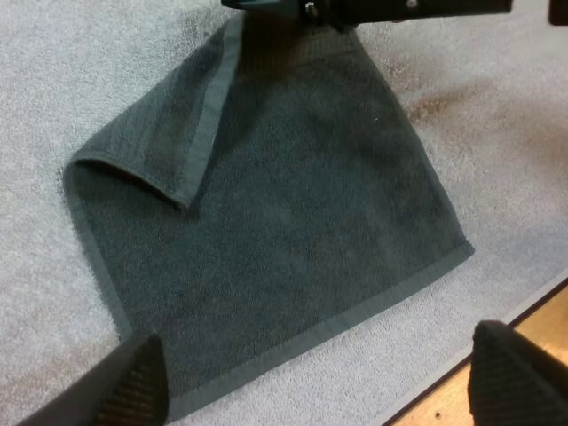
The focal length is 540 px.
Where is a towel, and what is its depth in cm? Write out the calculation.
Position in the image: (261, 206)
Edges: (178, 66), (324, 340)
Apparent span = √((324 - 178)² + (340 - 66)²) = 310 px
Real span ≈ 23.3 cm
Distance = focal length · real span / apparent span = 540 · 23.3 / 310 = 40.6 cm
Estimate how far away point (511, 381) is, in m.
0.087
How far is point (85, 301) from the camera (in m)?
0.345
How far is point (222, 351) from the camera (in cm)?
36.5
